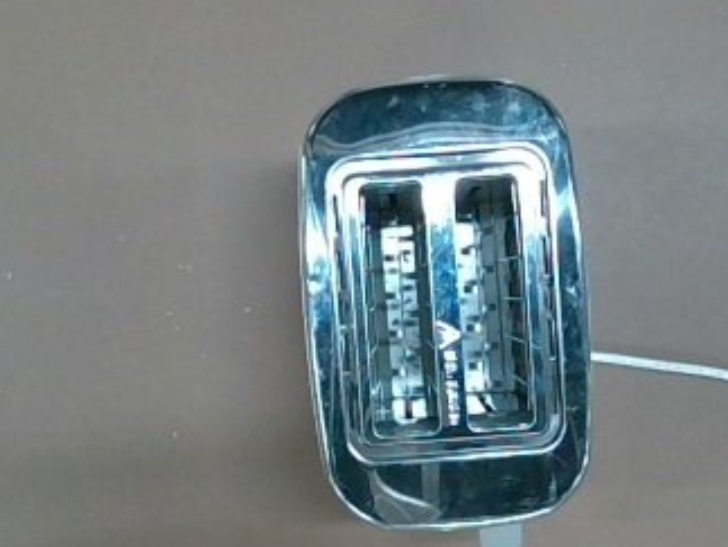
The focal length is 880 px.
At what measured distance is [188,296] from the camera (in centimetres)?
66.5

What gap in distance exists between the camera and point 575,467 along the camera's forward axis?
0.471m

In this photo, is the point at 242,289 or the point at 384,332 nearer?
the point at 384,332

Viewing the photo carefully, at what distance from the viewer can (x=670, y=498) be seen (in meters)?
0.645

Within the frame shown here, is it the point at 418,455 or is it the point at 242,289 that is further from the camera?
the point at 242,289

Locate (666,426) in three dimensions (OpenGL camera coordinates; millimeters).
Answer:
(229, -116, -646)

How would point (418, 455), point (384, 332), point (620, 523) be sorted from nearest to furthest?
point (418, 455) < point (384, 332) < point (620, 523)

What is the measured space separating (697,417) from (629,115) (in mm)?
233

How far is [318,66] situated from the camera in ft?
2.178

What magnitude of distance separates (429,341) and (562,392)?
0.259 feet

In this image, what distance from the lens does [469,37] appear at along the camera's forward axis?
2.161 feet

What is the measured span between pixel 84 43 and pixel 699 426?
547 millimetres

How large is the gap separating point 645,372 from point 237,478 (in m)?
0.319

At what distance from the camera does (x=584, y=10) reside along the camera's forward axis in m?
0.655

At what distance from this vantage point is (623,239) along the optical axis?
651mm

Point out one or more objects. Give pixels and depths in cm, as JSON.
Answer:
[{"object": "chrome-topped toaster", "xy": [447, 305], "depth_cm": 47.8}]

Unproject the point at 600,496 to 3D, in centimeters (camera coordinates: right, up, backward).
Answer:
(18.0, -17.0, -64.8)

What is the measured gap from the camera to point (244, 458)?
2.169ft
